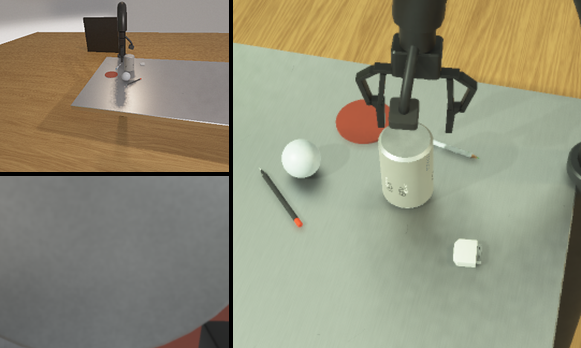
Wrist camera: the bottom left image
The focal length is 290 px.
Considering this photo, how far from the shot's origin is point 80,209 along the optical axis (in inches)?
1.92

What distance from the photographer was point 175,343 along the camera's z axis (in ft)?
0.635

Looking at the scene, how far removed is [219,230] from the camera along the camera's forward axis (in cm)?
5.2

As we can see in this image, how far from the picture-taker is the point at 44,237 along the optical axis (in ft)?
0.165

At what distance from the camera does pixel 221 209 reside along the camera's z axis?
0.051 metres

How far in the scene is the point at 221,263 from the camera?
5.5 cm

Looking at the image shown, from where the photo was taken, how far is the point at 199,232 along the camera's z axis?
0.052 metres

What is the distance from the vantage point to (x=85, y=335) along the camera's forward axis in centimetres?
5.9
